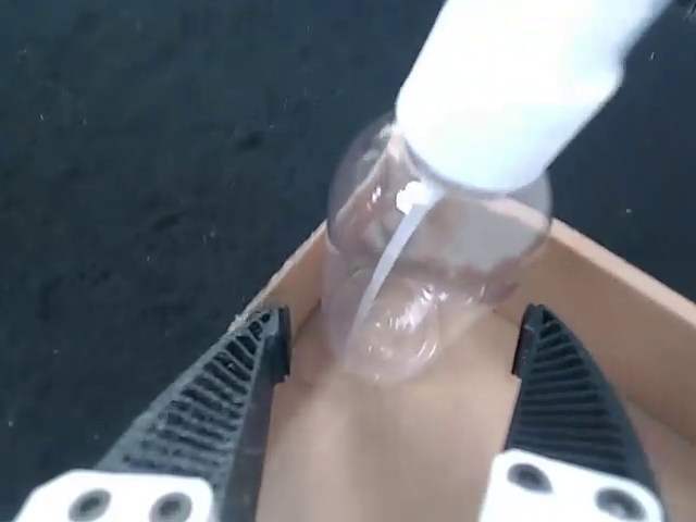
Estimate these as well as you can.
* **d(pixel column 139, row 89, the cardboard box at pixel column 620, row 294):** 196 millimetres.
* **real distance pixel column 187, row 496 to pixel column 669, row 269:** 187 millimetres.
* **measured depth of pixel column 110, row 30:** 224 millimetres.
